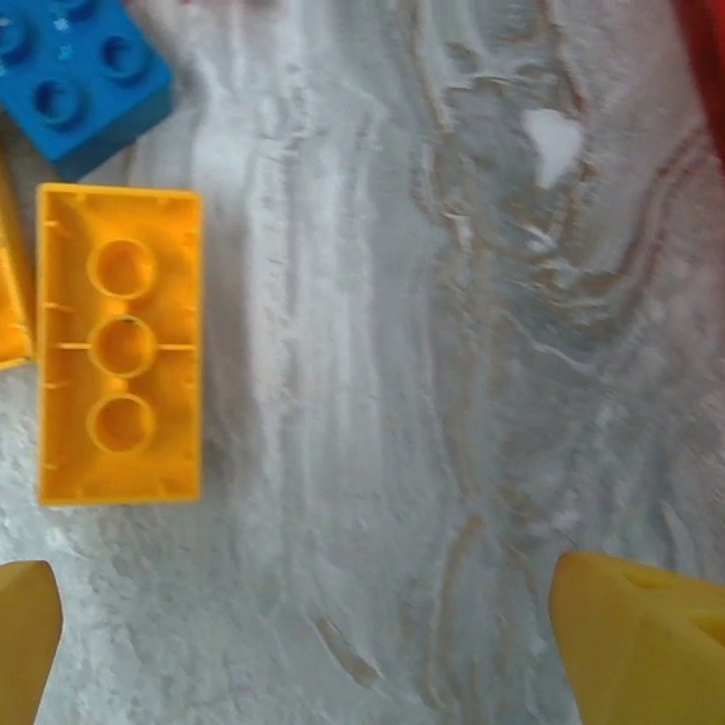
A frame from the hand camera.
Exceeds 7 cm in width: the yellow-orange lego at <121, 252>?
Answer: No.
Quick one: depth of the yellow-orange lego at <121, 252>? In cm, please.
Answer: I'd say 12.2 cm.
